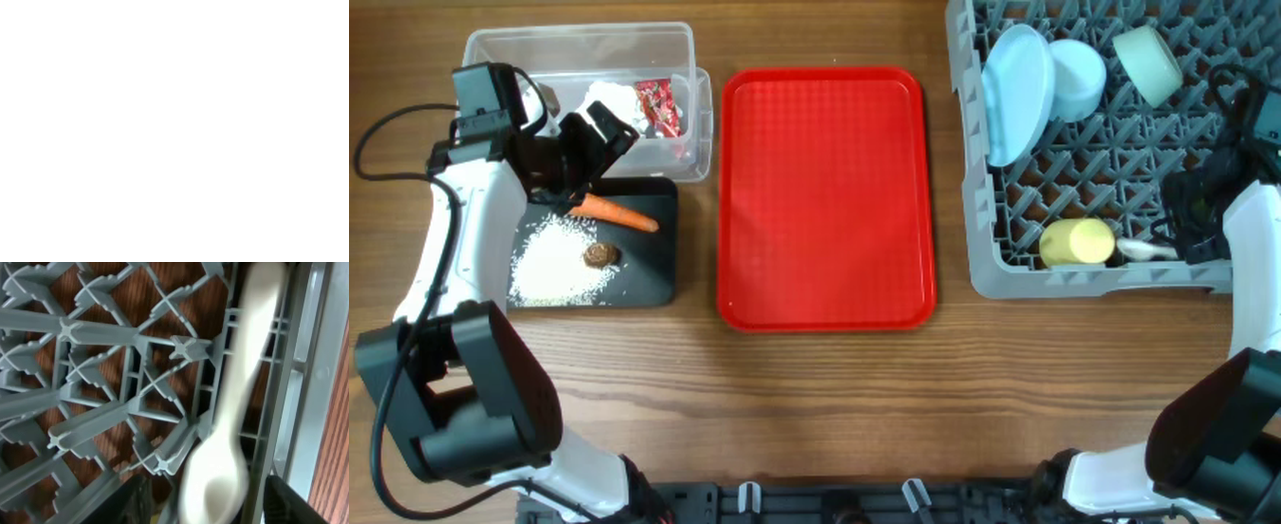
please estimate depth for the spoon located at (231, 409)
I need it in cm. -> 20.3
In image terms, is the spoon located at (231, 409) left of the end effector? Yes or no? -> No
